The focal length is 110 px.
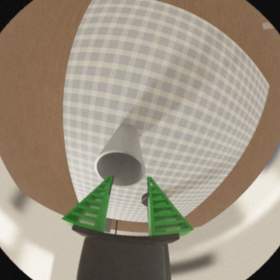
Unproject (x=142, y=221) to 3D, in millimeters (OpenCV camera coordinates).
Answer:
(13, 448, 487)

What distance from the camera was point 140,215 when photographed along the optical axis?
44.3cm

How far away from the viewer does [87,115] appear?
21.1 centimetres

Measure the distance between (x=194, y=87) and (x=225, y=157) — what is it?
0.252 metres

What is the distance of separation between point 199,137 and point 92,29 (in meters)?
0.341

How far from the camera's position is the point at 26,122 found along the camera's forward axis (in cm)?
104.4

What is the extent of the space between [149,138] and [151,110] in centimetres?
6.1

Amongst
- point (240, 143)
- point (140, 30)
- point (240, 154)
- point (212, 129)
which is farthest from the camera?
point (240, 154)

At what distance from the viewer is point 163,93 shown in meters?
0.193

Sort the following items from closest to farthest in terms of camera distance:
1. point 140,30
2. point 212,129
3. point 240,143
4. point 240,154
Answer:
1. point 140,30
2. point 212,129
3. point 240,143
4. point 240,154

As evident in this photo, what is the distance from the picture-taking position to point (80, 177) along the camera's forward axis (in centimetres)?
30.4

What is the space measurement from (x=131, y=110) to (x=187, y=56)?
0.159 meters

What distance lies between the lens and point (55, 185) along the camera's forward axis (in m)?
1.733

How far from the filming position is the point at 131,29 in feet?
0.419

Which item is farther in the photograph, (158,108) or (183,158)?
(183,158)

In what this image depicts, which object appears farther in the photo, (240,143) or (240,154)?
(240,154)

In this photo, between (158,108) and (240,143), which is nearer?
(158,108)

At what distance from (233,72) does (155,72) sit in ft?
0.661

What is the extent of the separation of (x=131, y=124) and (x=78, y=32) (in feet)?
0.786

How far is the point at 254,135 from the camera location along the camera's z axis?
1216 millimetres

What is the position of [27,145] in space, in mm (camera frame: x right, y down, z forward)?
(-2100, 108, 1246)

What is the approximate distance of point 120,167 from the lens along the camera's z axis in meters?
0.181

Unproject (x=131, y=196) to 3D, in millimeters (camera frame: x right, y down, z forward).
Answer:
(-29, 199, 350)
